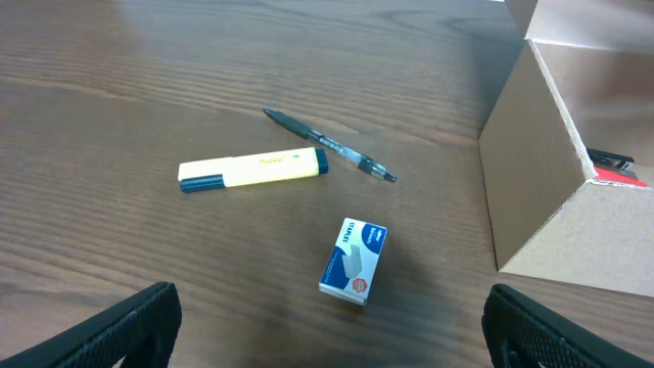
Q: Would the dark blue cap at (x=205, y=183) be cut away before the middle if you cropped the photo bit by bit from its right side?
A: No
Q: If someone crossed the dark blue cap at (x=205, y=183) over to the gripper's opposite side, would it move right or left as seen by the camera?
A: Right
